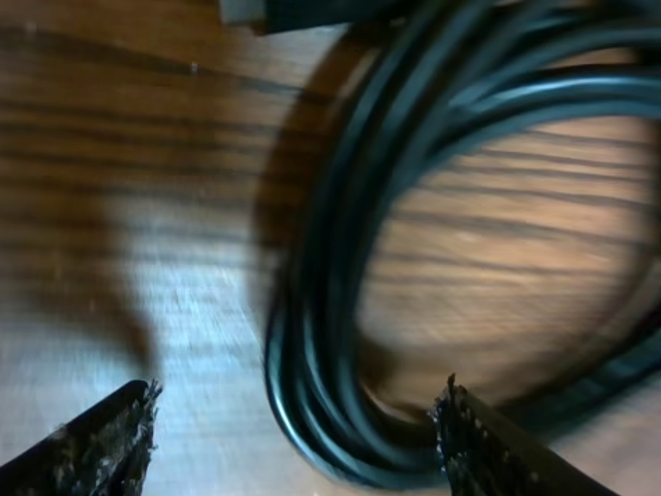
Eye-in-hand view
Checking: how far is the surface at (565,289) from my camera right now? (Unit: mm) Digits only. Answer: 122
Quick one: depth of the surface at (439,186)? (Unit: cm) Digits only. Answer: 9.7
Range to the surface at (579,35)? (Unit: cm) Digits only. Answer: 8.4
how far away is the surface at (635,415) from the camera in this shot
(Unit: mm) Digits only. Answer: 160
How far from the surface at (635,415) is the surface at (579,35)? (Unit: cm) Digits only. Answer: 13.7
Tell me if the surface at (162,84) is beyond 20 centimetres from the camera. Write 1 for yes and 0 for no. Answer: 0
